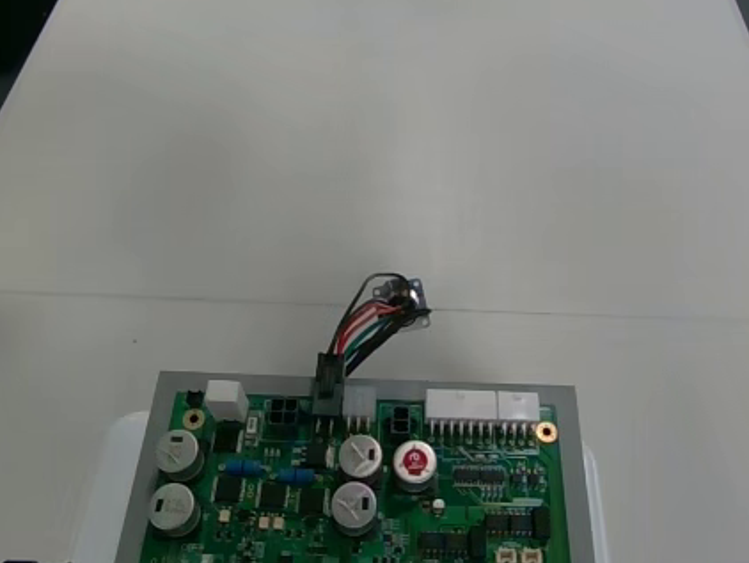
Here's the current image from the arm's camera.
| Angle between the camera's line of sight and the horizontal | 57 degrees |
